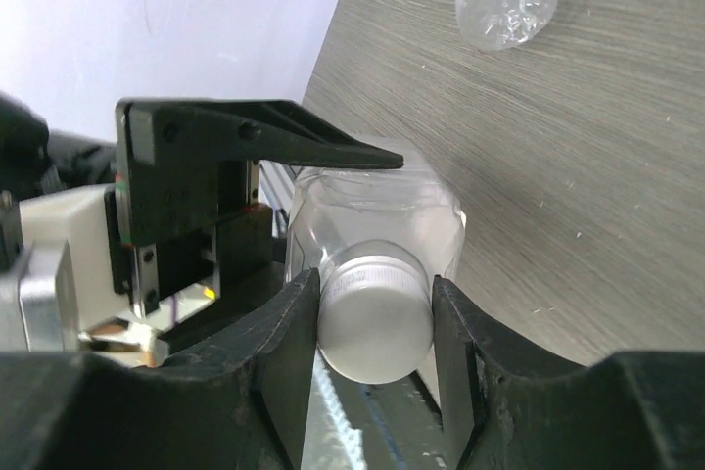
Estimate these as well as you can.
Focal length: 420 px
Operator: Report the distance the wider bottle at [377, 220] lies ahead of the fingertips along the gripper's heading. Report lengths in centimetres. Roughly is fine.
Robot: About 3 cm.
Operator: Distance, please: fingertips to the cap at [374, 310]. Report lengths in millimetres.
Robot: Roughly 16 mm.
